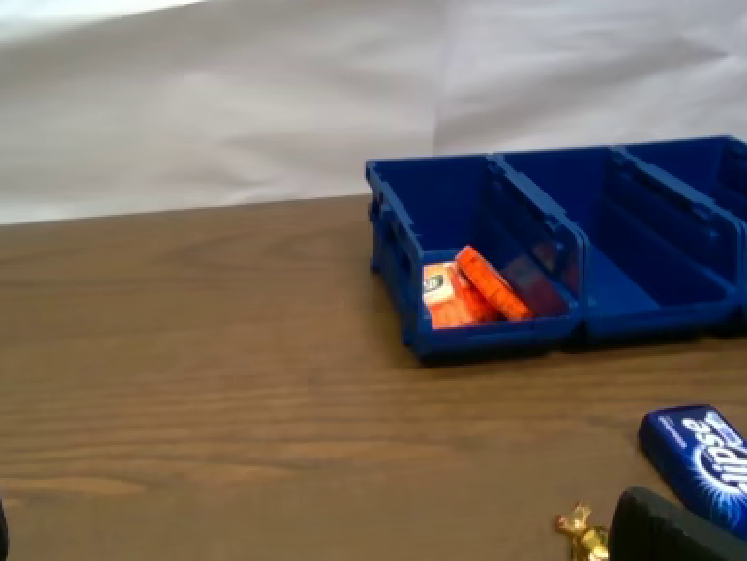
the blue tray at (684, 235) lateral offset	0.236 meters right
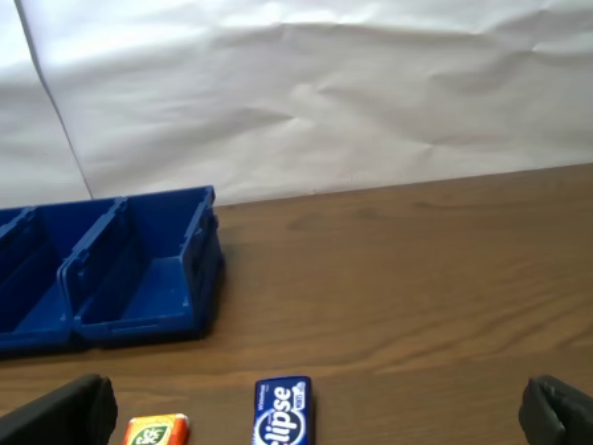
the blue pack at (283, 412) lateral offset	0.028 meters left
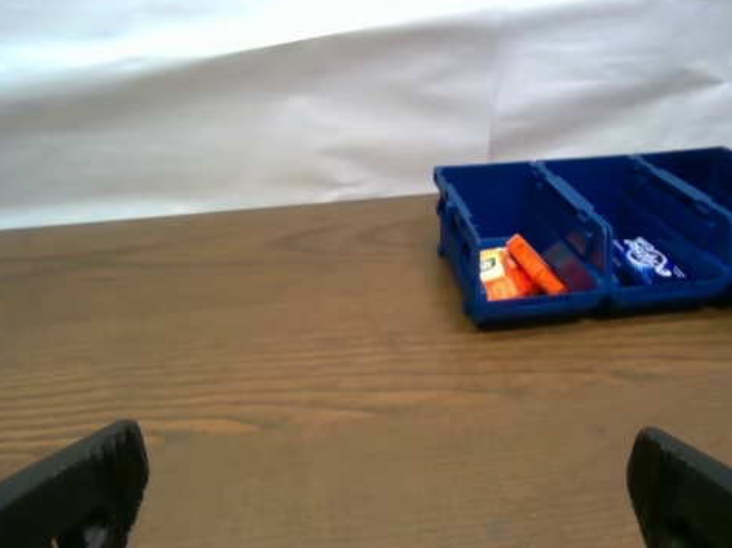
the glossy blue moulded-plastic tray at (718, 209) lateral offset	0.241 meters right
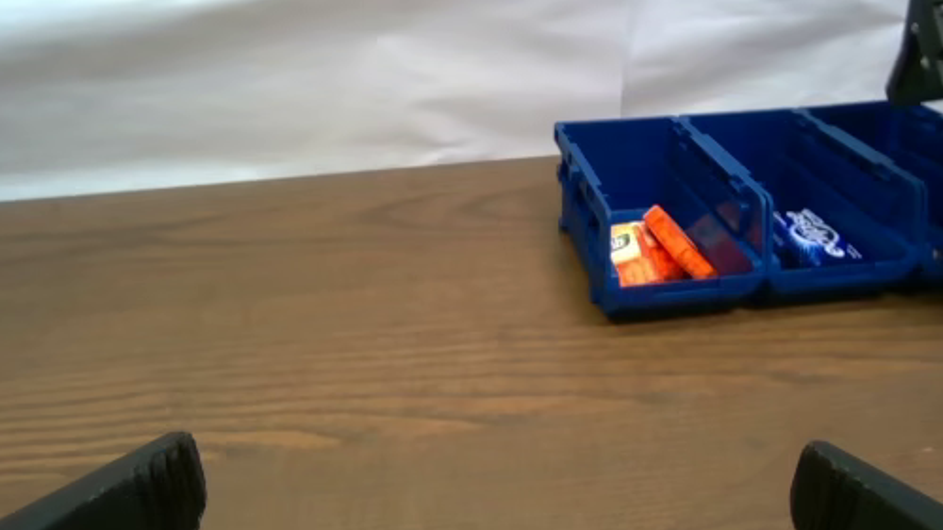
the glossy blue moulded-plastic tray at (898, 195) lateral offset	0.241 meters right
